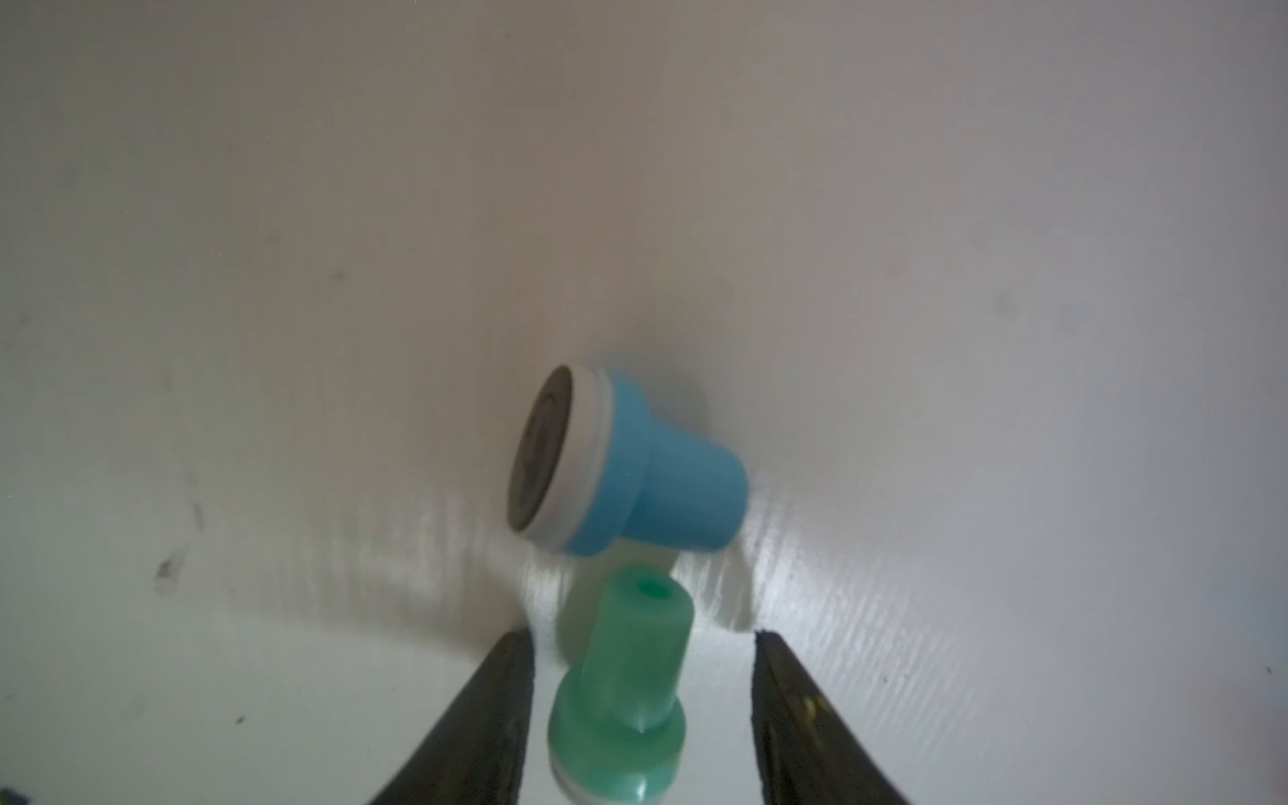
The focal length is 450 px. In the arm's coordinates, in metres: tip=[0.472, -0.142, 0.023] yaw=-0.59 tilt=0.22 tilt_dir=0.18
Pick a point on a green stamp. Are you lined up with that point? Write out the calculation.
Green stamp: at (631, 667)
Going straight down, the gripper lands at: (641, 654)
Error right in the image ≈ -0.003 m
Error up in the image ≈ 0.012 m (measured parallel to the ground, though from here the point appears below the landing spot)
Image right, in the arm's axes = (cos(yaw), sin(yaw)) = (cos(-0.59), sin(-0.59)) = (0.831, -0.556)
Image up, in the arm's axes = (-sin(yaw), cos(yaw)) = (0.556, 0.831)
Move = error right × image right + error up × image up = -0.003 × (0.831, -0.556) + 0.012 × (0.556, 0.831) = (0.004, 0.012) m
Goal = tip + move = (0.472, -0.142) + (0.004, 0.012) = (0.476, -0.130) m
Distance to move = √(0.004² + 0.012²) = 0.013 m
Lined up (within 0.02 m)? 0.013 < 0.02, so yes
